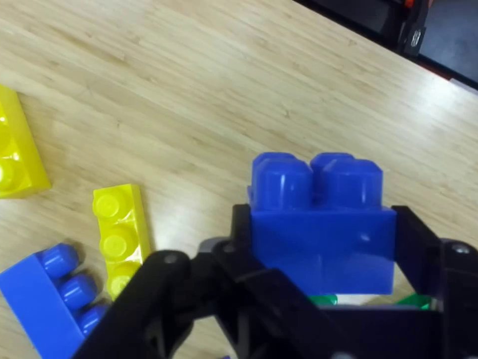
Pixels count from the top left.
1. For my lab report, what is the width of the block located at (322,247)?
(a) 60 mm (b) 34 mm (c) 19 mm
(a) 60 mm
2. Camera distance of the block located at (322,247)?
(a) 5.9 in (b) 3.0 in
(a) 5.9 in
